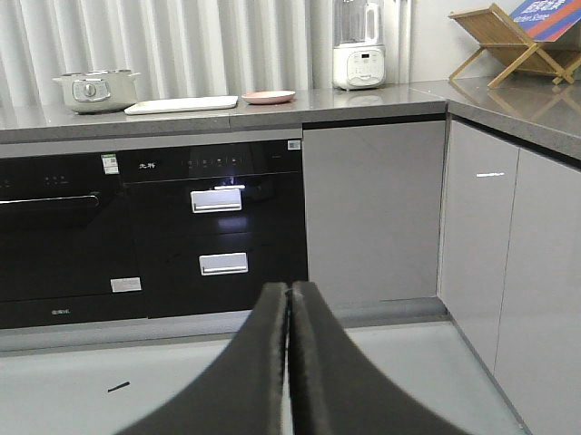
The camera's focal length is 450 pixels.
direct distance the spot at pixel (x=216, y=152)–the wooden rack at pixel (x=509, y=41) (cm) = 108.1
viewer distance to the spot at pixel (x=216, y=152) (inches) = 56.4
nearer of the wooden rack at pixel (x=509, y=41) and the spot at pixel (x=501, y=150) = spot at pixel (x=501, y=150)
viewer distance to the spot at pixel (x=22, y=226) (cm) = 147.7
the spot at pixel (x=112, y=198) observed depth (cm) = 146.8
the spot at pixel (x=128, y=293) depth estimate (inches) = 62.8
